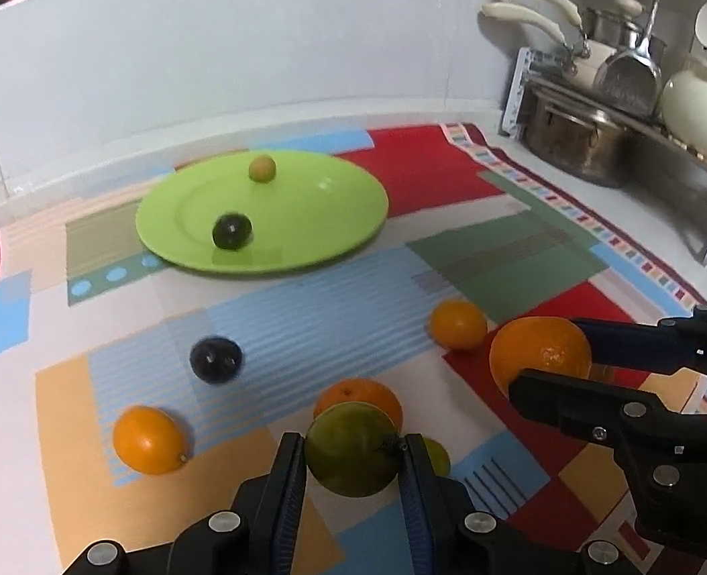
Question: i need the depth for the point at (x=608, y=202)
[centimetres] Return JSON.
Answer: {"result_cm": 50}

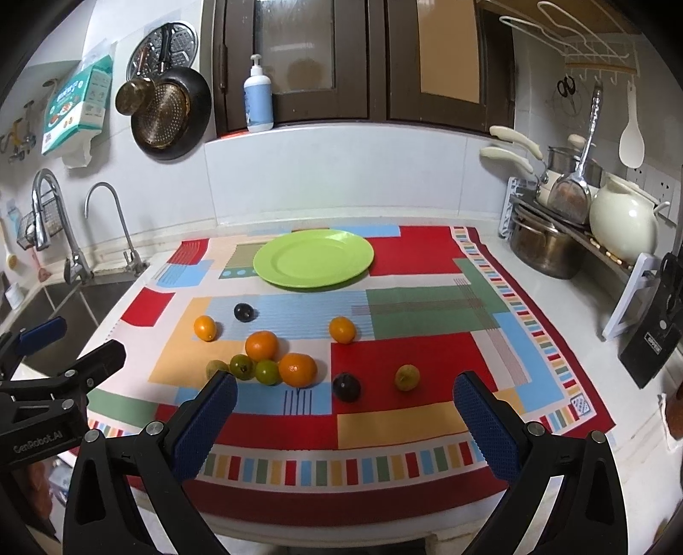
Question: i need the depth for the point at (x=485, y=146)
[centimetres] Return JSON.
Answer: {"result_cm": 48}

